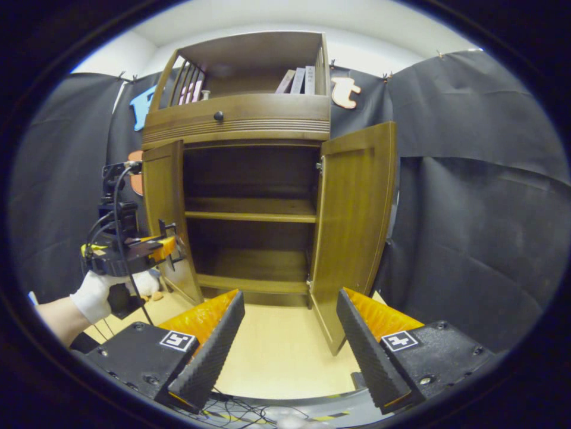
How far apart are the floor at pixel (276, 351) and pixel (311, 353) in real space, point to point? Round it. 0.10 metres
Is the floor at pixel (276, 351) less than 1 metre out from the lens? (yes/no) Yes
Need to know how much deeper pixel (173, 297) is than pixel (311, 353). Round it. 0.19 metres
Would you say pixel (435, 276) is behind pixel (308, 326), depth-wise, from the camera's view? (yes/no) Yes
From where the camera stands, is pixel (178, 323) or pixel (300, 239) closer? Pixel (178, 323)
